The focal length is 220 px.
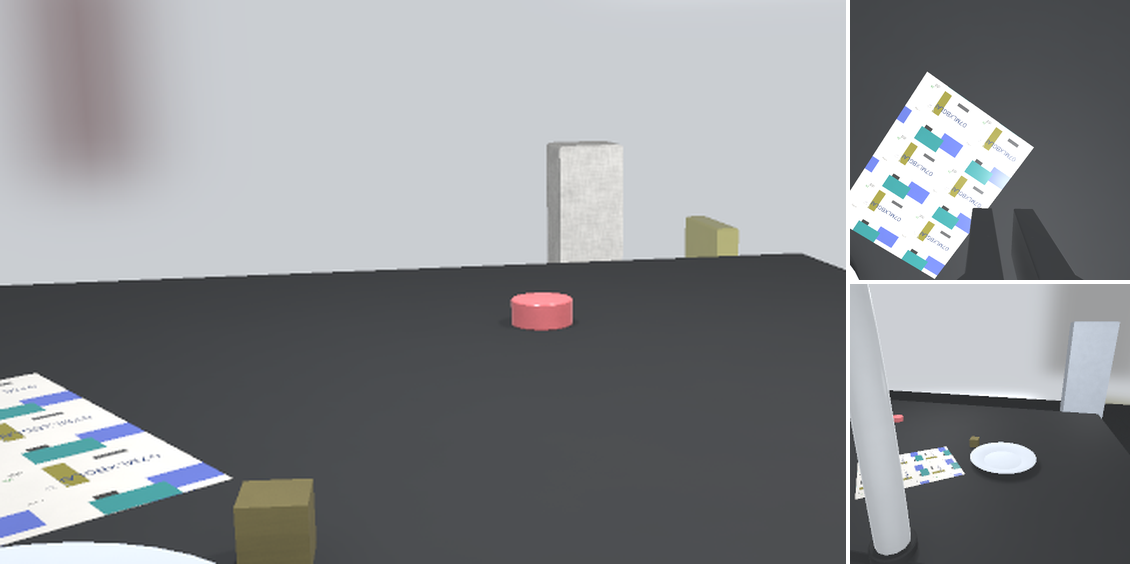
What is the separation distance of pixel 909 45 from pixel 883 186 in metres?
0.232

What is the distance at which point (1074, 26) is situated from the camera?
345 millimetres

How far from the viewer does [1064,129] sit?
0.370m

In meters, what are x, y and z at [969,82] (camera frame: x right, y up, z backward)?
(-0.033, 0.091, -0.343)

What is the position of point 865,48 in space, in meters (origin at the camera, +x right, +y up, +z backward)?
(-0.190, 0.139, -0.319)

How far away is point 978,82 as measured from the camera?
13.54 inches

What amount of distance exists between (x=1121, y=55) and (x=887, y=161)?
0.409m

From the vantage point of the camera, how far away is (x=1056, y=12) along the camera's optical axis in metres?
0.339

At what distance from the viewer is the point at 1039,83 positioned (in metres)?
0.354

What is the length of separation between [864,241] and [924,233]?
10.6 cm

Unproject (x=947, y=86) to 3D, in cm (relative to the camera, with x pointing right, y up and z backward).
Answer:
(-6.8, 8.4, -34.0)

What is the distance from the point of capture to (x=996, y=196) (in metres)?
0.377

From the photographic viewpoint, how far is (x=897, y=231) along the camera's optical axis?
370 mm

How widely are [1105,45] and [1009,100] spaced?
0.170 metres

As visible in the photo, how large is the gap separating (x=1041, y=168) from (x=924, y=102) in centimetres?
22.3

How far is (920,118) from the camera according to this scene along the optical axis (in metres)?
0.344

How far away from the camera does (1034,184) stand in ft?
1.247
